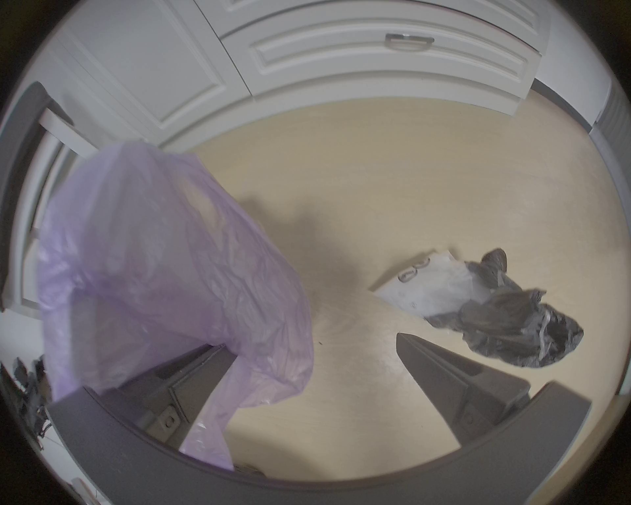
Under 10 centimeters from the camera, point 285,238? True or false?
Answer: False
Point 306,130 is how far from the camera? Give it in cm. Use a full sentence.
Answer: The camera's distance to point 306,130 comes out to 35.6 centimeters.
Depth reading at point 353,334? Give it in cm. Use a full sentence.
Answer: Seen from the camera, point 353,334 lies at a depth of 21.9 centimeters.
If you measured from the camera, would point 353,141 or point 329,406 be closer? Use a full sentence.
Answer: When point 353,141 and point 329,406 are compared by distance to the camera, the closer is point 329,406.
Tell me the distance from the viewpoint to point 341,215. Give it in cm. Use a full sentence.
Answer: Point 341,215 has a depth from the camera of 27.2 centimeters.
is point 411,222 closer than 9.7 centimeters to the camera
True or false?
Answer: False
Work out how far point 353,141 is from point 329,406. Give it in cm. Use a full sentence.
Answer: As the crow flies, point 353,141 to point 329,406 is 47.2 centimeters.
Distance between point 411,222 and point 306,130 please
Give it in cm. Use a full sentence.
Answer: In the real scene, point 411,222 and point 306,130 are separated by 32.3 centimeters, point to point.
